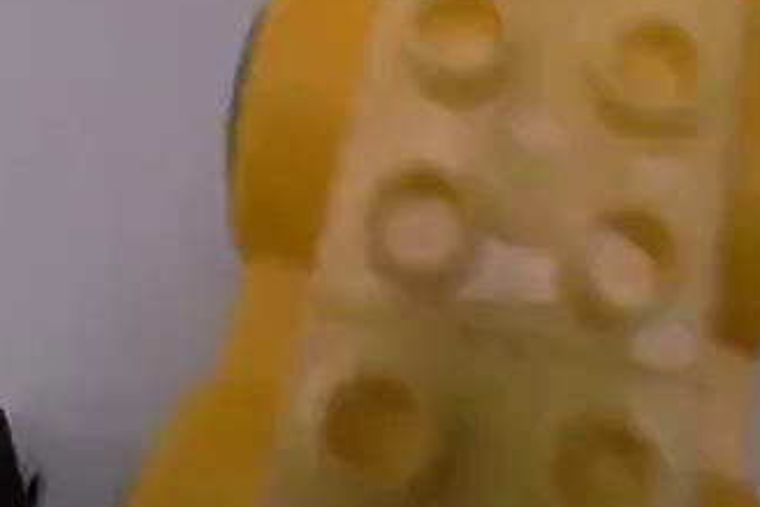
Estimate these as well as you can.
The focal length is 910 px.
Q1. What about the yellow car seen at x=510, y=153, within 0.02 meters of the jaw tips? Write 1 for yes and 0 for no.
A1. 0

